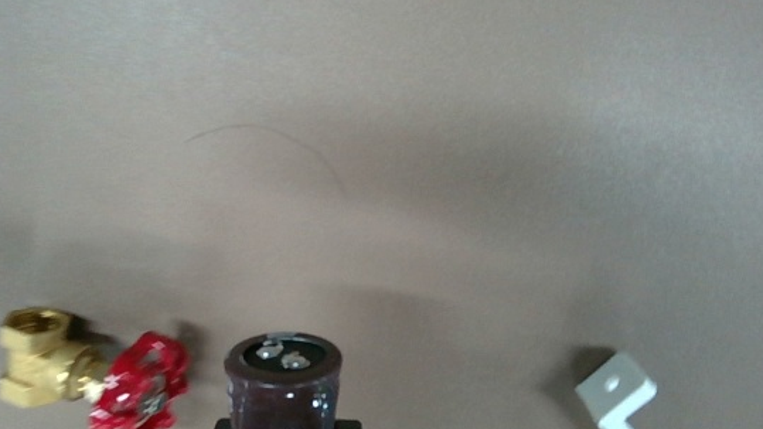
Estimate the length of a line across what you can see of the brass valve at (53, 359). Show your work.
Real size: about 3.8 cm
Endpoints: (52, 402), (56, 310)
Size in the image = sqrt((56 - 52)^2 + (402 - 310)^2) = 92 px
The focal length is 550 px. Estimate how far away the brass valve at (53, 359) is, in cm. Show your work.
Distance from the camera = focal length * real size / size in the image = 550 * 3.8 / 92 = 22.7 cm
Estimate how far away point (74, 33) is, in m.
0.200
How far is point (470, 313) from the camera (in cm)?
22.7
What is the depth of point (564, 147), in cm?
20.6
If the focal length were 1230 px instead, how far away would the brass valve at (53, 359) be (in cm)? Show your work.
Distance from the camera = focal length * real size / size in the image = 1230 * 3.8 / 92 = 50.8 cm
